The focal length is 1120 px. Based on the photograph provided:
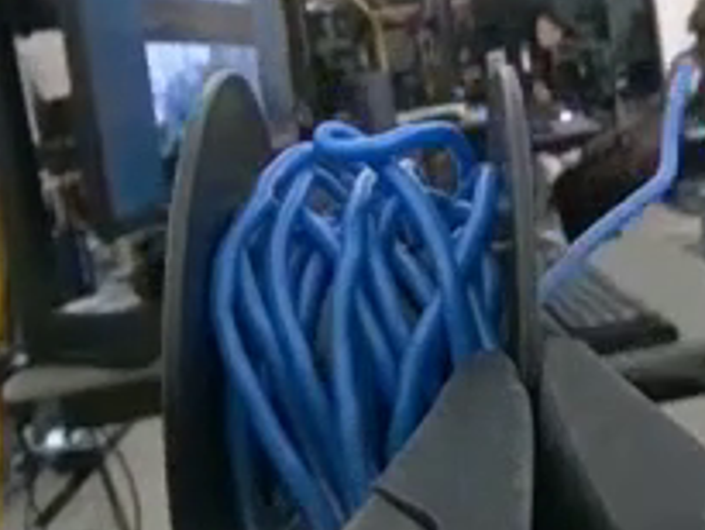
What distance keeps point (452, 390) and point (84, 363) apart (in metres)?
1.016

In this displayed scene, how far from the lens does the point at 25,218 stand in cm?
108.2

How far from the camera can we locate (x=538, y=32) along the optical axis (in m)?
4.985

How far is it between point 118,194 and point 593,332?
0.466 metres

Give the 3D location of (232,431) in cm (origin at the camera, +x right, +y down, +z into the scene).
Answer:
(-1.3, 1.9, 12.9)

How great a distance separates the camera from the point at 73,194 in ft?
3.647

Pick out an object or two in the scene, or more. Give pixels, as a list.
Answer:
- wound blue turns (349,308)

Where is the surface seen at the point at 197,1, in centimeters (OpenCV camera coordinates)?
(-16.8, -29.0, 122.7)

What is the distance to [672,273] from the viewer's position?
4.262 ft

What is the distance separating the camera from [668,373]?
105.5cm

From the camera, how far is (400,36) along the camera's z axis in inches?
195.63

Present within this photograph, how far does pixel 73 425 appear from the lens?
3.492ft

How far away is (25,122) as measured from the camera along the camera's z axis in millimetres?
1089
